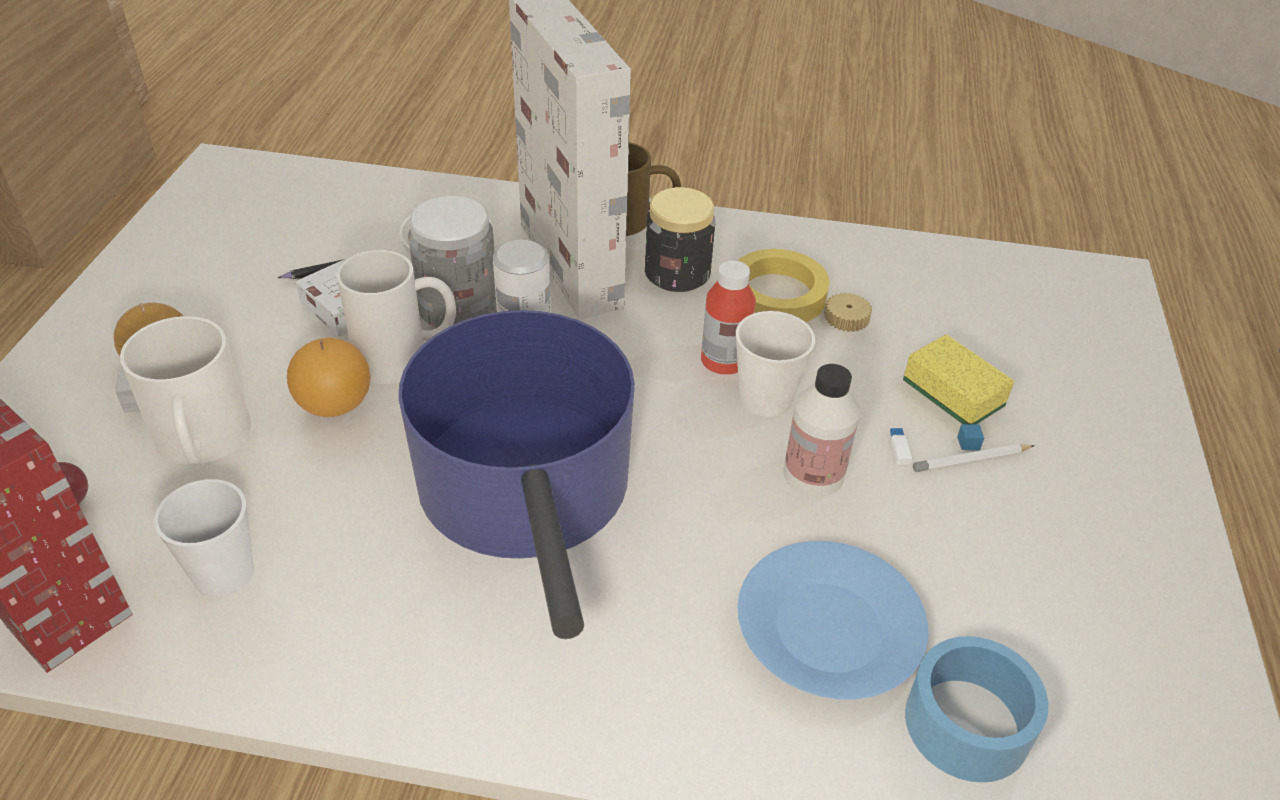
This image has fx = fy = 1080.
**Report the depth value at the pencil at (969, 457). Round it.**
The camera is 102 cm from the pencil at (969, 457).

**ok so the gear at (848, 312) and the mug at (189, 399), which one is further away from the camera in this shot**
The gear is further away.

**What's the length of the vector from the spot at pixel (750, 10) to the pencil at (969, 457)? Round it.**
Roughly 269 cm in a straight line.

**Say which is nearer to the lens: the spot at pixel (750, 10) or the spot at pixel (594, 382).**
The spot at pixel (594, 382) is nearer.

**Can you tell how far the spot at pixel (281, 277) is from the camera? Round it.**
About 119 cm.

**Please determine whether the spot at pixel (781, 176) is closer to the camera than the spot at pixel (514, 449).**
no

